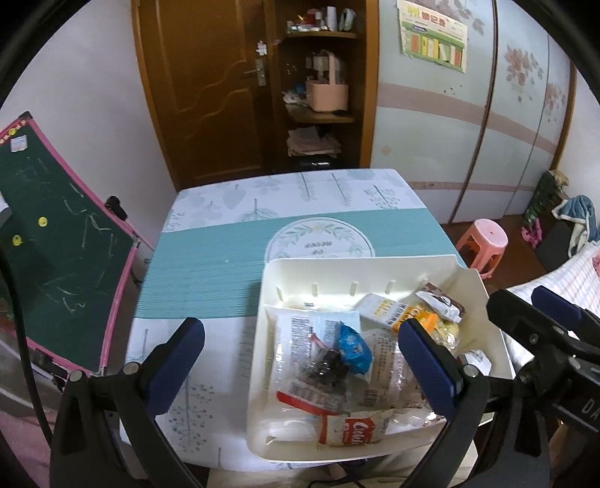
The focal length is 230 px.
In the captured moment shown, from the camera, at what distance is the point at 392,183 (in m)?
0.583

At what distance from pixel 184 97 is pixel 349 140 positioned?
3.652ft

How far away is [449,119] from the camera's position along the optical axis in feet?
2.760

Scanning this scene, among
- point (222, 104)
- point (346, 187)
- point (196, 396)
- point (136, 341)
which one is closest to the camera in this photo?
point (196, 396)

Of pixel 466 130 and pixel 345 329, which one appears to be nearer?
pixel 345 329

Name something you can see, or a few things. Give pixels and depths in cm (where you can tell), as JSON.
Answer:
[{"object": "red-and-white Cookie pack", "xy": [354, 426], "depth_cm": 18.8}, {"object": "blue wrapper", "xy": [354, 347], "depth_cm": 22.5}, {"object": "table", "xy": [225, 263], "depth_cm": 41.9}, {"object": "cream plastic tray", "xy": [375, 268], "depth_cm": 31.4}, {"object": "green chalkboard", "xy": [49, 240]}]

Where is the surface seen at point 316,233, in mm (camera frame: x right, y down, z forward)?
(36, -42, 459)

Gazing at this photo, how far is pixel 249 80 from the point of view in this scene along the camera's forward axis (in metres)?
1.129

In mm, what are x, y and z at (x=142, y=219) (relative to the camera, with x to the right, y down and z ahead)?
(-954, -215, 1162)

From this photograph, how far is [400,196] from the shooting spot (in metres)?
0.539

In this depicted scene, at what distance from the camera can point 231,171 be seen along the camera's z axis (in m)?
1.613

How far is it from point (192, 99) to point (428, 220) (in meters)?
1.531

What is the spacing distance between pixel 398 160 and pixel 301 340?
1095 millimetres

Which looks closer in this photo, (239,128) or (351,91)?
(351,91)

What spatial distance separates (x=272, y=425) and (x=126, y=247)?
70.3cm

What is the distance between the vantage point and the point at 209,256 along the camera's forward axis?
17.07 inches

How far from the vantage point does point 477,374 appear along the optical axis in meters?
0.056

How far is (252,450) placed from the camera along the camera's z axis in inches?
5.95
